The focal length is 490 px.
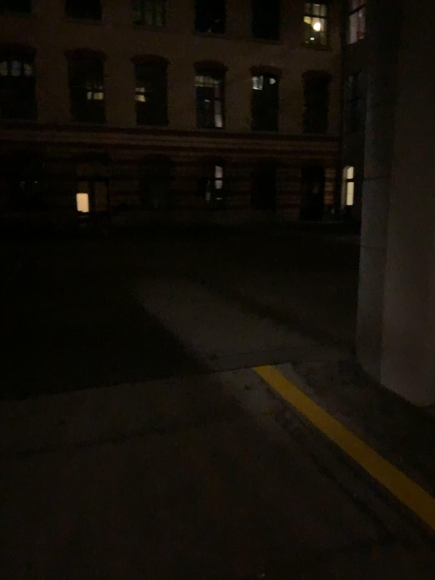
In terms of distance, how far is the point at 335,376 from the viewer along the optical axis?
3635 mm

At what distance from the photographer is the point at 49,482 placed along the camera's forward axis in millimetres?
2371

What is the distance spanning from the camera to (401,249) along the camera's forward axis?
3.13 metres

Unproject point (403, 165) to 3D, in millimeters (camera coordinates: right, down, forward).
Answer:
(1181, -748, 3068)

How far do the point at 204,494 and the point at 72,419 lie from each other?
1099mm

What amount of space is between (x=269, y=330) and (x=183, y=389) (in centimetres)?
164

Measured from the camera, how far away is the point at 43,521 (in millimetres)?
2105

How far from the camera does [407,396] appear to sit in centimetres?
317

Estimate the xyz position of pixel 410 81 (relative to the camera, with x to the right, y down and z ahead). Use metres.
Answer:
(1.19, -1.24, 2.98)

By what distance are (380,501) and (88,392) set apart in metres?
2.03

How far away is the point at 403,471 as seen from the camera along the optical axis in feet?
8.00

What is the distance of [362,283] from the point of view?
3699mm

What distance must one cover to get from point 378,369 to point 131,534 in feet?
7.26

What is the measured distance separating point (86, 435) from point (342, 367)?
2003 millimetres

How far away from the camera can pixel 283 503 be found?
2242mm

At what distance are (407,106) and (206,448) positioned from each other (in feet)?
7.82

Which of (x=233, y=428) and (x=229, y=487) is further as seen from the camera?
(x=233, y=428)

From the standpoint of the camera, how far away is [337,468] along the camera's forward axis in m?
2.50

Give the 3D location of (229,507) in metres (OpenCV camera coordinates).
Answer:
(0.06, 1.02, 2.20)
